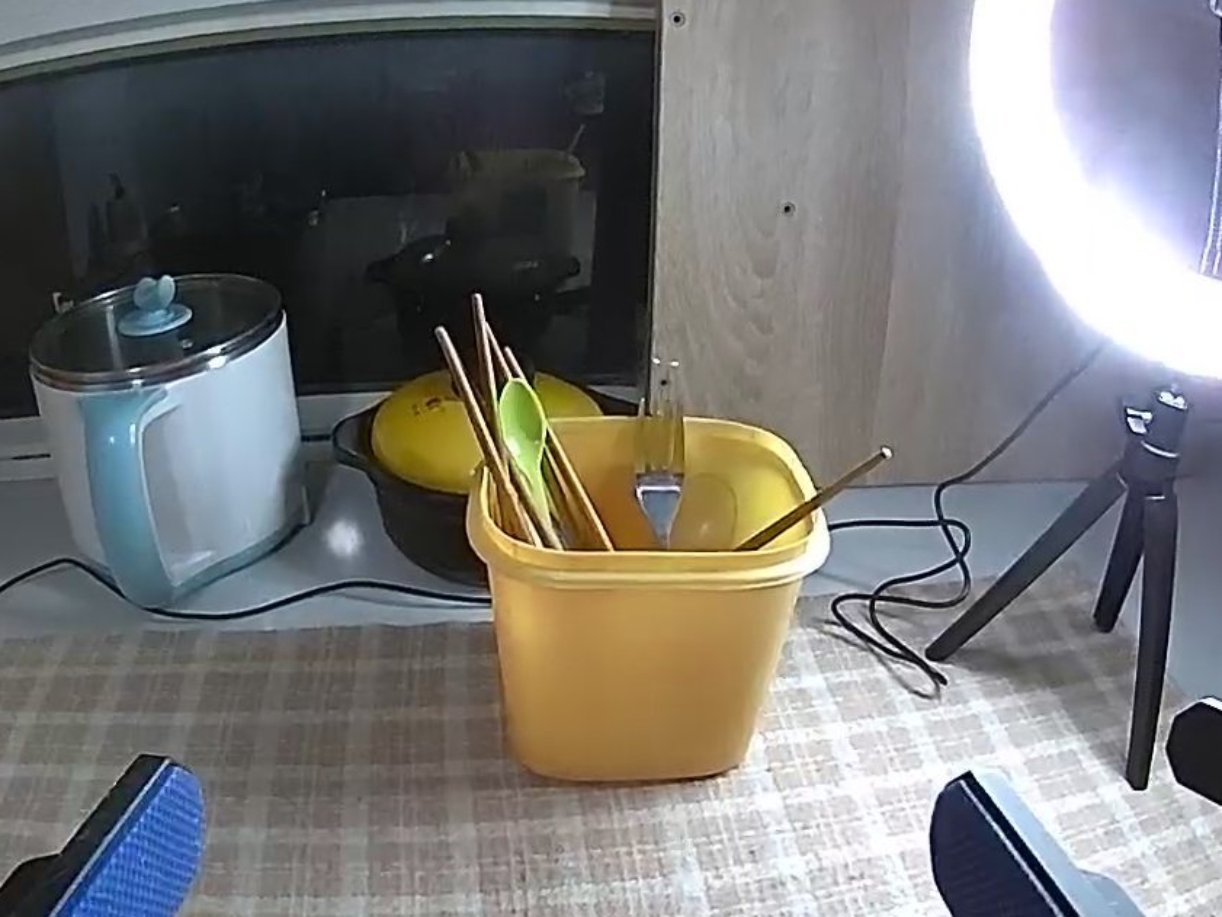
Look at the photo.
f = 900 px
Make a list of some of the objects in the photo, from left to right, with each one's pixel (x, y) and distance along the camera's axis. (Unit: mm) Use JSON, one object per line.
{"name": "white electric kettle", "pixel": [167, 406], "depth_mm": 455}
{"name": "black pot", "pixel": [426, 525], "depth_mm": 507}
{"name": "green plastic spoon", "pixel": [520, 414], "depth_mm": 397}
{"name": "yellow plastic bucket", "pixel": [638, 660], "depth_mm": 360}
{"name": "metal fork", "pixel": [660, 438], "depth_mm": 422}

